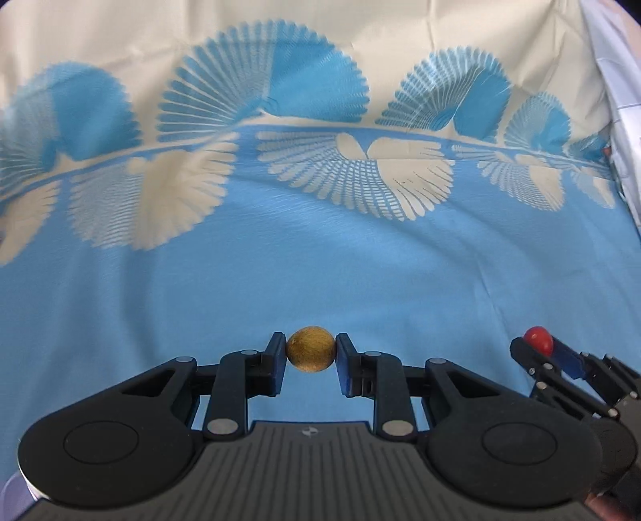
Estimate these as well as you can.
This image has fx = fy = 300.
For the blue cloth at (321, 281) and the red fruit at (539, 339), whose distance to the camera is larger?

In terms of distance to the camera, between the blue cloth at (321, 281) and the red fruit at (539, 339) the larger belongs to the blue cloth.

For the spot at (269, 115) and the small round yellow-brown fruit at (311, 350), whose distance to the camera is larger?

In terms of distance to the camera, between the spot at (269, 115) and the small round yellow-brown fruit at (311, 350) the larger belongs to the spot at (269, 115).

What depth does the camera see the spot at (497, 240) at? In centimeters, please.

The range from the camera to the spot at (497, 240) is 30.5 cm.

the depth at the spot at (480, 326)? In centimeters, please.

The estimated depth of the spot at (480, 326) from the camera is 24.9 cm.

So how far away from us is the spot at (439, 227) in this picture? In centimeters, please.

The estimated depth of the spot at (439, 227) from the camera is 31.0 cm.

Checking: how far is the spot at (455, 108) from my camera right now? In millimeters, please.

The distance from the camera to the spot at (455, 108) is 356 mm.

